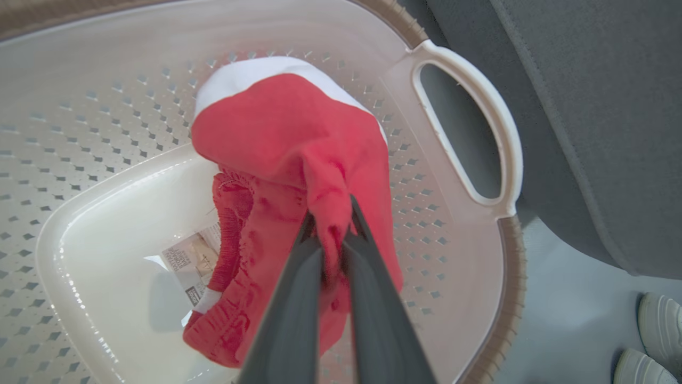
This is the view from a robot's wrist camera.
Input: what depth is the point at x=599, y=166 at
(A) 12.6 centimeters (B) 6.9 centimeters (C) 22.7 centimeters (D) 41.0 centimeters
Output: C
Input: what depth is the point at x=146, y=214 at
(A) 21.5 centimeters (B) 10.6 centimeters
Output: A
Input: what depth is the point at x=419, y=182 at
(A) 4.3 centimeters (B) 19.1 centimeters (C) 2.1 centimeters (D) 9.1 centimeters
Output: B
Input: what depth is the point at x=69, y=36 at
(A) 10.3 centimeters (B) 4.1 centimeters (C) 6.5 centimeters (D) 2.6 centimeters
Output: A
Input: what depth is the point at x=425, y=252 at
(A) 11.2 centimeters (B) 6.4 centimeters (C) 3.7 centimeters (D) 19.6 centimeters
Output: D
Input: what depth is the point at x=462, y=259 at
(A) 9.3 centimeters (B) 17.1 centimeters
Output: B
